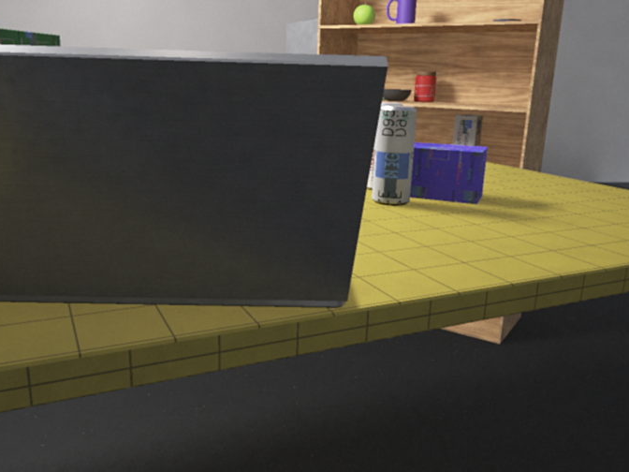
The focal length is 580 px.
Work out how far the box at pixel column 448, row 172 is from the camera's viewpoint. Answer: From the lens, the box at pixel column 448, row 172 is about 84.0 centimetres away.
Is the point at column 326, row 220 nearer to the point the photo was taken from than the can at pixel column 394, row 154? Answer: Yep.
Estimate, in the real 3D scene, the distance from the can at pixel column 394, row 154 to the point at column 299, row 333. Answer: From the can at pixel column 394, row 154 to the point at column 299, row 333 it is 42.3 centimetres.
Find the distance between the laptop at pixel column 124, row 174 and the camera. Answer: Seen from the camera, the laptop at pixel column 124, row 174 lies at a depth of 33.5 centimetres.
